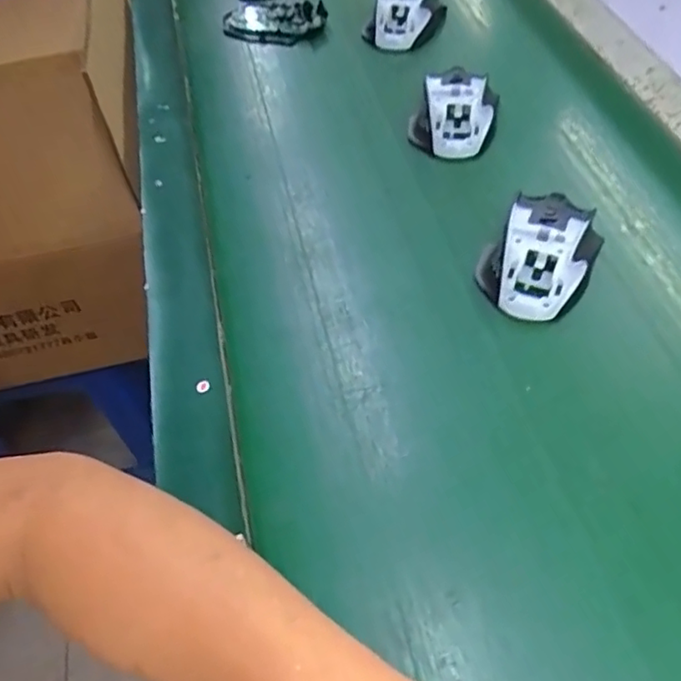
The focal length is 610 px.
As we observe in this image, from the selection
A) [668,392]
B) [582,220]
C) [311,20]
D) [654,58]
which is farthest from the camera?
[311,20]

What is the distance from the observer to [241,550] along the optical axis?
0.977 feet

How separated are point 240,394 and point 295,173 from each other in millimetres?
216

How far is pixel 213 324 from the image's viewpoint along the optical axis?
0.442m

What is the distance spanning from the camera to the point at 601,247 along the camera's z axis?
44.7cm

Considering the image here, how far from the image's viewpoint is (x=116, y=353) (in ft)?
2.515

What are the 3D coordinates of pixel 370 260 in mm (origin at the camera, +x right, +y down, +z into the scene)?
(23, -61, 467)

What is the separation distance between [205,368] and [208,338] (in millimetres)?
28

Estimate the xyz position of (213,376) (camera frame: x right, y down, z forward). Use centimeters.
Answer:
(-8.6, 2.5, 41.4)

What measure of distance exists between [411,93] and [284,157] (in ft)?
0.469

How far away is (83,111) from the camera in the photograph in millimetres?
518

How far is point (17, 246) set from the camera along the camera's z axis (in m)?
0.649

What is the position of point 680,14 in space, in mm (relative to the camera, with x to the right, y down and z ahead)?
(361, -346, 650)

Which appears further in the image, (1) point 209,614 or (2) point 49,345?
(2) point 49,345

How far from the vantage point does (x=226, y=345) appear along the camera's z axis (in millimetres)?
432

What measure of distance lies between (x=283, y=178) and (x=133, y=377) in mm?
421

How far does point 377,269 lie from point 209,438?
0.576ft

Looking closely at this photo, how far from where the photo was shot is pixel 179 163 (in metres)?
0.548

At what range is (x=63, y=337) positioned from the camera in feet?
2.388

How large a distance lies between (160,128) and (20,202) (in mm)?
174

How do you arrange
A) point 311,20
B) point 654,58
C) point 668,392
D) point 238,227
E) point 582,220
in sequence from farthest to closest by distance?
point 311,20 → point 654,58 → point 238,227 → point 582,220 → point 668,392

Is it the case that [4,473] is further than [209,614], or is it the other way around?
[4,473]

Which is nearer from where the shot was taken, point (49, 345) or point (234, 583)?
point (234, 583)
